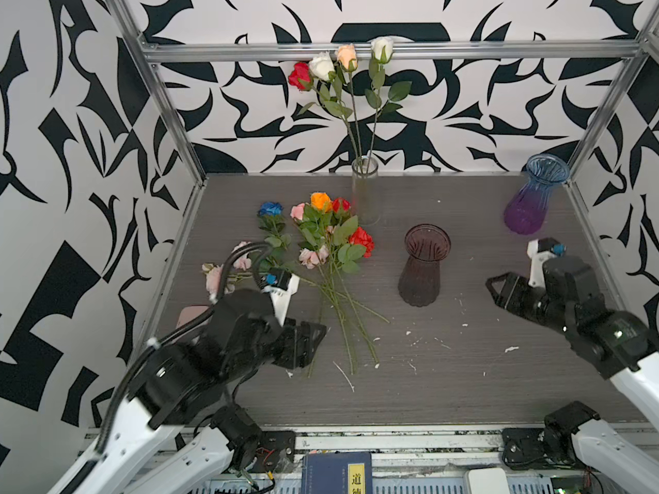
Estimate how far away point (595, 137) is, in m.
1.148
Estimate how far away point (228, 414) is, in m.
0.673
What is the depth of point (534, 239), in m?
0.707
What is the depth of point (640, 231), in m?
0.972
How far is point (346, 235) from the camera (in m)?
1.039
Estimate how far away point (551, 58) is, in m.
1.002
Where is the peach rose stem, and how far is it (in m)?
(347, 56), 0.885 m
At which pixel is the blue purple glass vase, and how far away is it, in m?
(527, 211), 1.050 m
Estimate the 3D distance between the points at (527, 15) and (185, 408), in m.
1.015
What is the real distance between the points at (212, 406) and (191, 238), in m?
0.727
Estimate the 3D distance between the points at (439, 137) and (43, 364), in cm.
105.4
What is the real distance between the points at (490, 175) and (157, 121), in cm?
101.1
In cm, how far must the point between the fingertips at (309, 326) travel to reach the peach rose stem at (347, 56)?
59.2
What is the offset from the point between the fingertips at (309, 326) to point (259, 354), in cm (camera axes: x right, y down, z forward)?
-4.8, -0.2, -14.4
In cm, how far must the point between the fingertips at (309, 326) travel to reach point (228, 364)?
20.5
